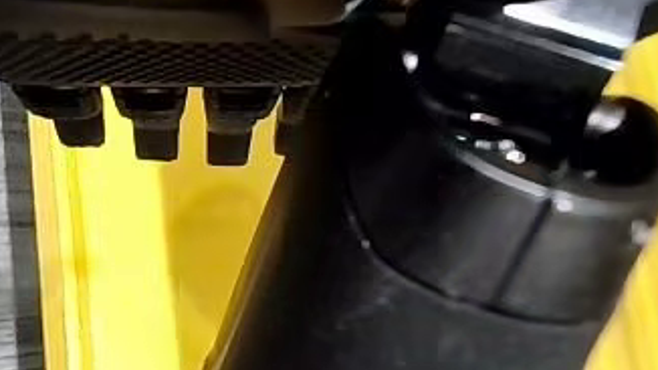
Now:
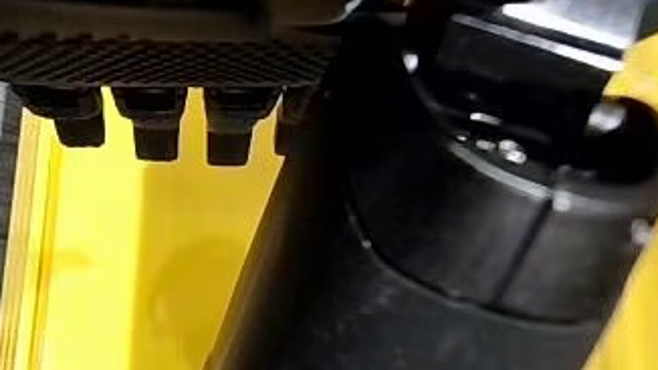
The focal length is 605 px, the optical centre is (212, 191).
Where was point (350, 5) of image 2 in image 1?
on the gripper
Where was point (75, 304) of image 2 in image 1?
[111, 277]
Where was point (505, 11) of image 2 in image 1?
on the gripper
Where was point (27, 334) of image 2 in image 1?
[70, 312]
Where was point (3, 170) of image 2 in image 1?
[13, 160]
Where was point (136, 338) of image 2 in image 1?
[173, 301]
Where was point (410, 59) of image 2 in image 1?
on the gripper
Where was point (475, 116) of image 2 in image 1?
on the gripper
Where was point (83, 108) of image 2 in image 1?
on the gripper
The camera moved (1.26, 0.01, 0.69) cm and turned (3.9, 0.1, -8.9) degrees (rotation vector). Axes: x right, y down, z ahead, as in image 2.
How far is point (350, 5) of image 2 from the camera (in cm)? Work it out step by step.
Same point in image 1: it moves with the camera, so can't triangulate
Depth ≈ 5.5 cm
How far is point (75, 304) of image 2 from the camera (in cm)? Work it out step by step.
Same point in image 1: (111, 277)
Lens distortion: small
Without the rotation = (111, 277) rotated by (-3.9, -0.1, 8.9) degrees = (93, 302)
Disparity in x = 93 − 75 = 18 px
Pixels from centre = 93 − 212 = -119 px
Depth = (focal length × move right − pixels from centre × move ahead) ÷ disparity = (605 × 1.26 − (-119) × 0.69) ÷ 18 = (762.3 − (-82.11)) ÷ 18 = 844.41 ÷ 18 = 46.9 cm
